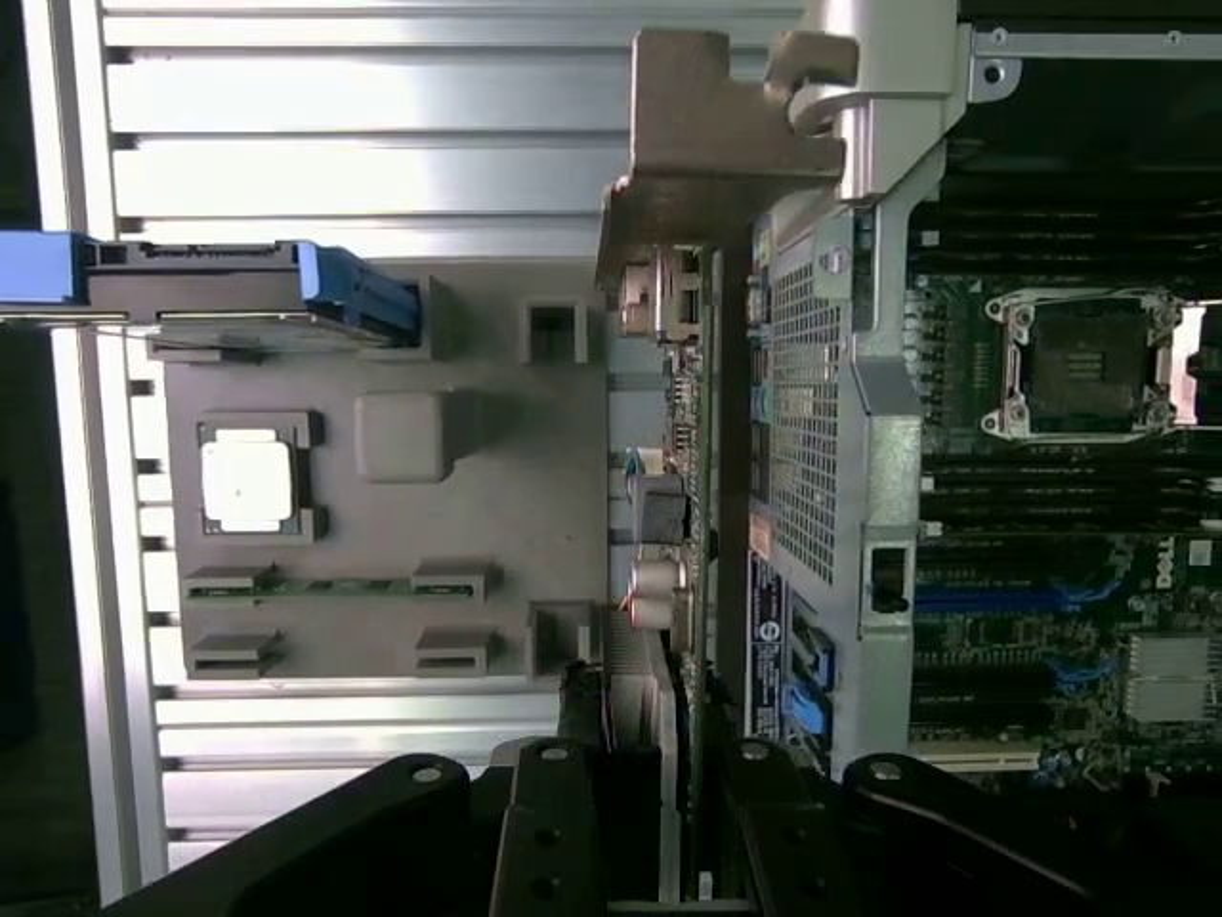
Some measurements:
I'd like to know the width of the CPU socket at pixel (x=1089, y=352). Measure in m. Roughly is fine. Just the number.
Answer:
0.08
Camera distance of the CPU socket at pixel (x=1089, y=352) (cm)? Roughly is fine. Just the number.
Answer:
36
